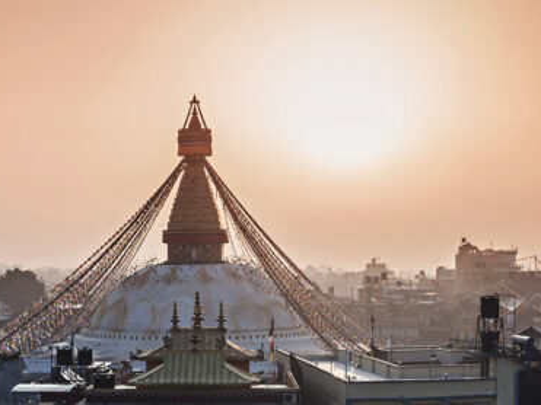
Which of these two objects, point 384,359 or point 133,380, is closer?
point 133,380

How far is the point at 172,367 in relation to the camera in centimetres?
5619

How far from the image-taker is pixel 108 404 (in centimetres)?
5465

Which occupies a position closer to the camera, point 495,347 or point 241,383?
point 241,383

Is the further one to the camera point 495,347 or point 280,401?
point 495,347

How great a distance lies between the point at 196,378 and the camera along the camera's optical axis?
55.5 metres

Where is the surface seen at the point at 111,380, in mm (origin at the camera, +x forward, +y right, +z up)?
(55896, -7571, -8527)

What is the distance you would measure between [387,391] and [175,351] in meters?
10.7

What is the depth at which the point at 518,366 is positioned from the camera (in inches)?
2448

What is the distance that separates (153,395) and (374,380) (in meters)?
11.7

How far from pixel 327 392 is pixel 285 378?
362 cm

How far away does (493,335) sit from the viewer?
216 ft

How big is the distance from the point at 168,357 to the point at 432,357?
22.6 m

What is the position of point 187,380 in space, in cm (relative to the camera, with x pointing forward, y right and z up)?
(5527, -390, -839)

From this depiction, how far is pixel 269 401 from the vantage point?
5493 centimetres

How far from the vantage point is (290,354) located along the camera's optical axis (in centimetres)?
7031

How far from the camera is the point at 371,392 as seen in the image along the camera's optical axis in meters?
58.7

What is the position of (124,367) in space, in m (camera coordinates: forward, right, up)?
(67.28, -8.35, -9.50)

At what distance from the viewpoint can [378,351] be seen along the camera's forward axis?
7539 centimetres

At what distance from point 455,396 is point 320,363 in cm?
1386

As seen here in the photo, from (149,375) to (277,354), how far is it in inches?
830
